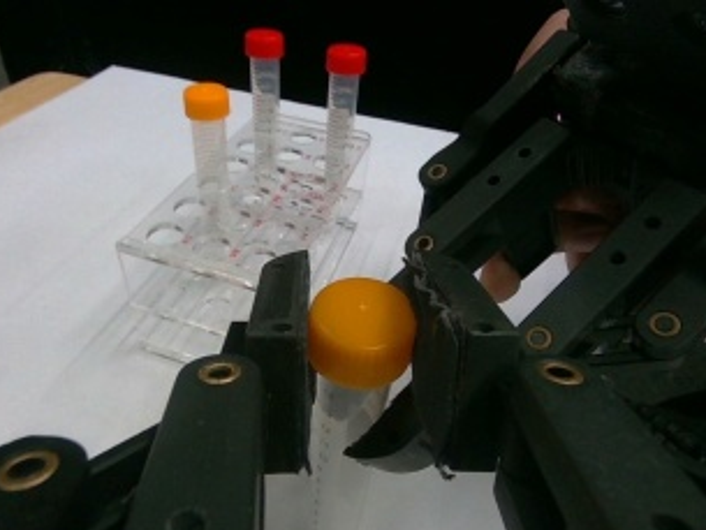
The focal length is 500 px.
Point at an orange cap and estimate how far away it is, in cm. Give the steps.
Pixel: (362, 315)
Edges: (362, 278), (362, 387)
Apparent size = 387 - 278 = 109 px
Real size: about 1.9 cm
Distance = focal length * real size / apparent size = 500 * 1.9 / 109 = 8.7 cm
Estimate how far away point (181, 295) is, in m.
0.30
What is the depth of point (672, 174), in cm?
11.4
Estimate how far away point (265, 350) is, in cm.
7.5
